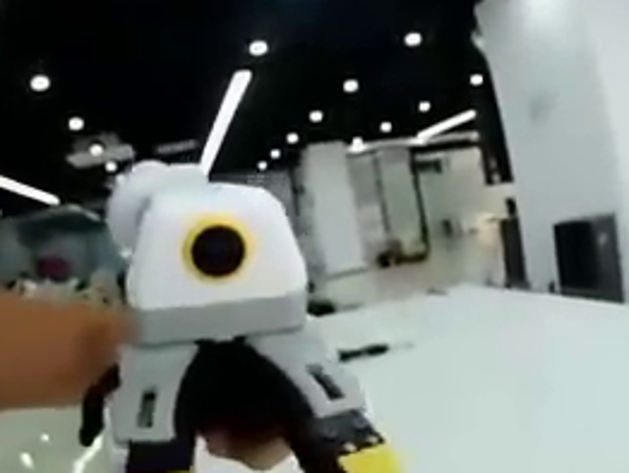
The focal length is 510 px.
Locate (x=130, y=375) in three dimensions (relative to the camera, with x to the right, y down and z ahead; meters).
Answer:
(-0.077, 0.059, 0.199)

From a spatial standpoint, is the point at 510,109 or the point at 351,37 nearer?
the point at 510,109

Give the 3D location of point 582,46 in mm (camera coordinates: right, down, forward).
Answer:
(1634, -1154, 2634)

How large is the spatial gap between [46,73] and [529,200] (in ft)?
12.95

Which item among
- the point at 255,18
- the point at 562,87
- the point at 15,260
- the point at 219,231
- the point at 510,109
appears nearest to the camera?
the point at 219,231

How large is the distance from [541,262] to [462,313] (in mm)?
2043

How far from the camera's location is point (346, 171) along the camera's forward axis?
5811mm

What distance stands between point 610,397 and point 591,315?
1.863ft

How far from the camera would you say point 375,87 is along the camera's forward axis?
5.51 m

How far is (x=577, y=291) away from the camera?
2.72 meters

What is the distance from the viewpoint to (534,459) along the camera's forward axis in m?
0.61

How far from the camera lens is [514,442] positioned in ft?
2.21

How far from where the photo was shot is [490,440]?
0.70 m

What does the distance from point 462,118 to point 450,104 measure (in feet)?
0.70

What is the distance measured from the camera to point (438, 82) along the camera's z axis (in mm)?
5518

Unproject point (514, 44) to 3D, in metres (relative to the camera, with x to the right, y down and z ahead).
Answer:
(1.420, -1.351, 3.211)

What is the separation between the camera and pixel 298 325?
0.23 meters

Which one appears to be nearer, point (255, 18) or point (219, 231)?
point (219, 231)

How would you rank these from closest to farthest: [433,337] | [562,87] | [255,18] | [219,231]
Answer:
1. [219,231]
2. [433,337]
3. [562,87]
4. [255,18]

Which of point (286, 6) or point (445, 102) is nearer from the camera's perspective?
point (286, 6)

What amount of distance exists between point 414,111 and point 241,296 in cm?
570.1

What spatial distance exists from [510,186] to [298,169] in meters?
2.70

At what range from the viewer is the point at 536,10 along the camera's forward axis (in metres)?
2.91
